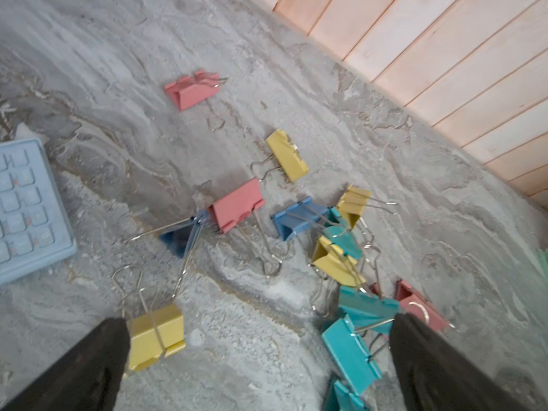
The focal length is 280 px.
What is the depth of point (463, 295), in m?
0.334
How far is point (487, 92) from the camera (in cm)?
44.2
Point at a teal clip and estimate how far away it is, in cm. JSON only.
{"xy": [345, 344], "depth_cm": 22.2}
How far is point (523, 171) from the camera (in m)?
0.528
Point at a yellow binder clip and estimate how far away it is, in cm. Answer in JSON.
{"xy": [156, 330], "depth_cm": 17.1}
